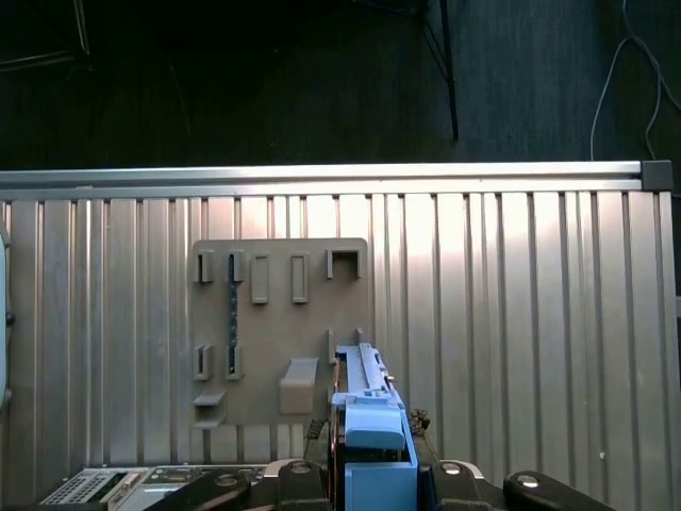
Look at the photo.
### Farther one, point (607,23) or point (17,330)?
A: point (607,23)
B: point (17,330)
A: point (607,23)

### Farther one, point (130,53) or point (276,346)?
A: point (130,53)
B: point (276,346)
A: point (130,53)

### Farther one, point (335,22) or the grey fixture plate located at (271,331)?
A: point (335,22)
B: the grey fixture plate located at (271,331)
A: point (335,22)

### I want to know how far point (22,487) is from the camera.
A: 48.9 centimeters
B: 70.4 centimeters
A: 48.9 centimeters

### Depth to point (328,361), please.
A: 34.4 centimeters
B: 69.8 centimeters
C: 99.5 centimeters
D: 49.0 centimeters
D: 49.0 centimeters

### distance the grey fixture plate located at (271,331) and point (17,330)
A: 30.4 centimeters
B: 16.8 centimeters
A: 30.4 centimeters

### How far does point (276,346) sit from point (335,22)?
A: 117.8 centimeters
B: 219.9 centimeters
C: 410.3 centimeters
A: 117.8 centimeters

